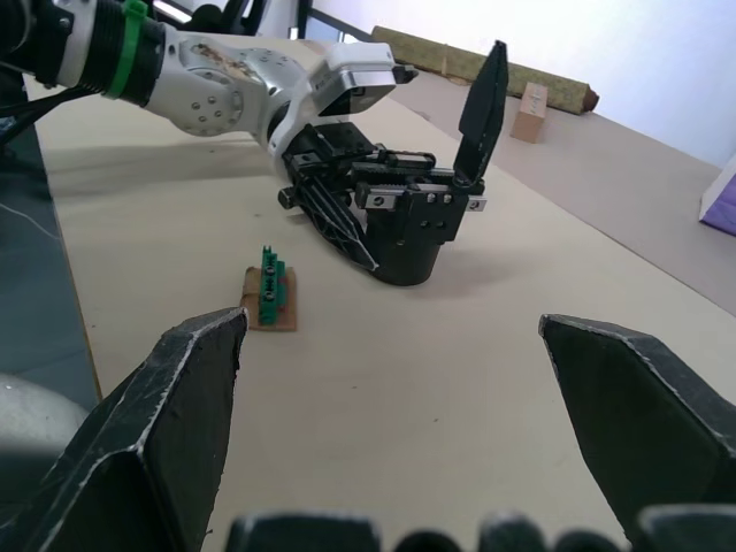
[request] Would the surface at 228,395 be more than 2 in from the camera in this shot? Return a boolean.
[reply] True
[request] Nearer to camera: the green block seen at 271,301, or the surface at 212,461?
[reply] The surface at 212,461
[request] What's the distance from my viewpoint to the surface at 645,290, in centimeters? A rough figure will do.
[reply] 32 cm
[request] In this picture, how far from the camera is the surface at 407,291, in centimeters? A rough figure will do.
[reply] 27 cm
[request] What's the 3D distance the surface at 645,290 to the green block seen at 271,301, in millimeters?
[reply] 264 mm
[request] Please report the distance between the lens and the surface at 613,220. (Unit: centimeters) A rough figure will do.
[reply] 41 cm
